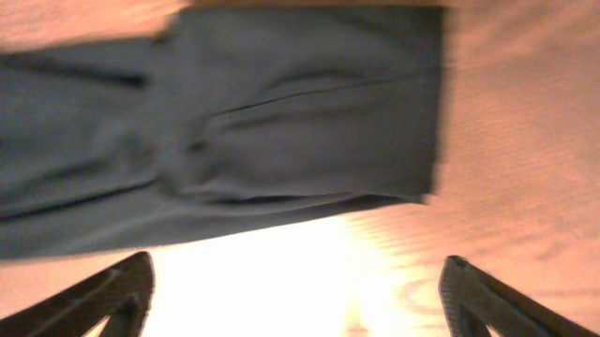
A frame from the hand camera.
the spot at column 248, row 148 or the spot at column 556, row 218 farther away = the spot at column 556, row 218
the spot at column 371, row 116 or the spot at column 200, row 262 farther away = the spot at column 200, row 262
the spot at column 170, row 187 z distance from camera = 0.23 m
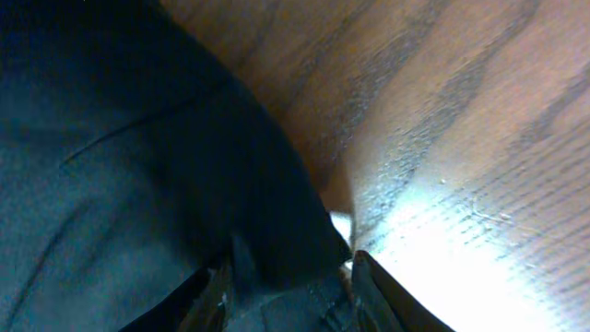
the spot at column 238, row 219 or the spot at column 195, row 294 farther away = the spot at column 238, row 219
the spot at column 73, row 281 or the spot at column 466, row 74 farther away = the spot at column 73, row 281
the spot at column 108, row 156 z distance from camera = 0.09 m
